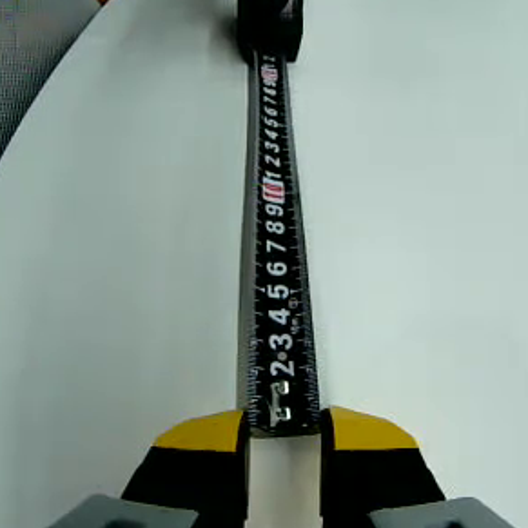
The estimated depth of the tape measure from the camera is 11.5 cm.
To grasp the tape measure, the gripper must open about 2.4 cm.
